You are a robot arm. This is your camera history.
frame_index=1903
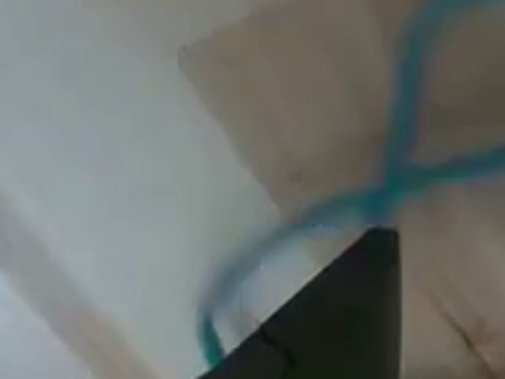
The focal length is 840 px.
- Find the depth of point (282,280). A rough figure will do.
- approx. 5 inches
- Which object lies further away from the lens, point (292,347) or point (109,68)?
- point (109,68)
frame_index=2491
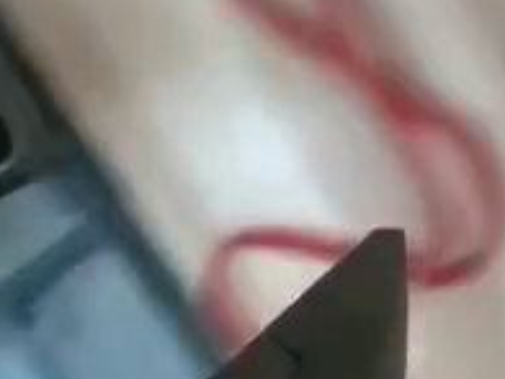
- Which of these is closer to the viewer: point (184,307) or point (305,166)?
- point (305,166)
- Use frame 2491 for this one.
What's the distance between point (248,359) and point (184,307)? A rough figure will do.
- approx. 5 inches
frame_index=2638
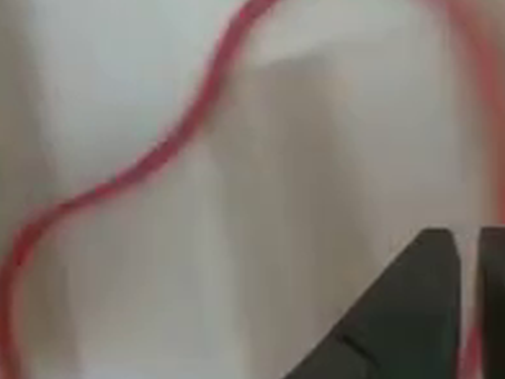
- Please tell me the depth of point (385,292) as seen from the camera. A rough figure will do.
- approx. 3 inches
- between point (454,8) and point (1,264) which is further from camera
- point (1,264)
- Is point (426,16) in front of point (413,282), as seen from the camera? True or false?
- false
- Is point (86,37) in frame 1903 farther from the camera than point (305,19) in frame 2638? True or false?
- false
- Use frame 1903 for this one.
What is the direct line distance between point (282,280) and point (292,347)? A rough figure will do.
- approx. 2 inches
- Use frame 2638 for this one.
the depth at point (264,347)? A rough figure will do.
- approx. 5 inches
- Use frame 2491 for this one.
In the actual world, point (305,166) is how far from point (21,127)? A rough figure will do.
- approx. 2 inches
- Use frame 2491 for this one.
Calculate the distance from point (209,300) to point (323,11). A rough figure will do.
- approx. 4 inches
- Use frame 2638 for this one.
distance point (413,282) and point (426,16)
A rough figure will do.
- approx. 2 inches
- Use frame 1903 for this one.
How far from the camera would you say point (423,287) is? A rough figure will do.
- approx. 5 inches
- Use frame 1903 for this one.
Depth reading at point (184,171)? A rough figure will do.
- approx. 5 inches
